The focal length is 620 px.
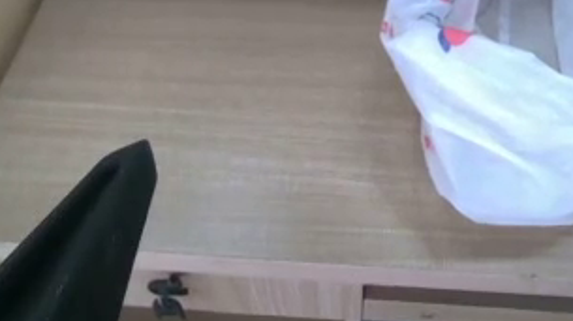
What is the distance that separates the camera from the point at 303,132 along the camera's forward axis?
488 mm

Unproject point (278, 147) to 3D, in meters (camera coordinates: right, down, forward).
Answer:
(-0.004, -0.009, 0.481)

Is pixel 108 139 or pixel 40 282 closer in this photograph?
pixel 40 282

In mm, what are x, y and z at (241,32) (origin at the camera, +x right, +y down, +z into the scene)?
(-38, -112, 557)

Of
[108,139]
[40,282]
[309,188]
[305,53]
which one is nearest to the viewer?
[40,282]

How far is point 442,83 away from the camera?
384mm

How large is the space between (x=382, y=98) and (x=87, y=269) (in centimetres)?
42.8

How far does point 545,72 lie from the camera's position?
0.35 meters

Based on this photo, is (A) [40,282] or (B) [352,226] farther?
(B) [352,226]

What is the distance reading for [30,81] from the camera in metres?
0.54

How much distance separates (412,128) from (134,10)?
0.918 ft

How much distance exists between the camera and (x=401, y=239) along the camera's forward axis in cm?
42.7

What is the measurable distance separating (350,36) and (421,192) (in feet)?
0.56

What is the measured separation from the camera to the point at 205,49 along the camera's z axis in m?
0.55

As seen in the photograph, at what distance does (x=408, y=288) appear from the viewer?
466 millimetres

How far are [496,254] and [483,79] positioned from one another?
12.5 centimetres

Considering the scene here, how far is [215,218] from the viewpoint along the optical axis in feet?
1.46

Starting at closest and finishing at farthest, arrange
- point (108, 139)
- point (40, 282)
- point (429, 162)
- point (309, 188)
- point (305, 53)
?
point (40, 282)
point (429, 162)
point (309, 188)
point (108, 139)
point (305, 53)

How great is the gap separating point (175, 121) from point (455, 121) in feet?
0.74

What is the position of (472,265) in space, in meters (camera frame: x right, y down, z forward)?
(0.128, 0.073, 0.412)

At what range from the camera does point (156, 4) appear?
58.6 cm

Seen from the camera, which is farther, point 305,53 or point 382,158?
point 305,53

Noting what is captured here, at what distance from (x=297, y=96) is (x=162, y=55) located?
12.7cm
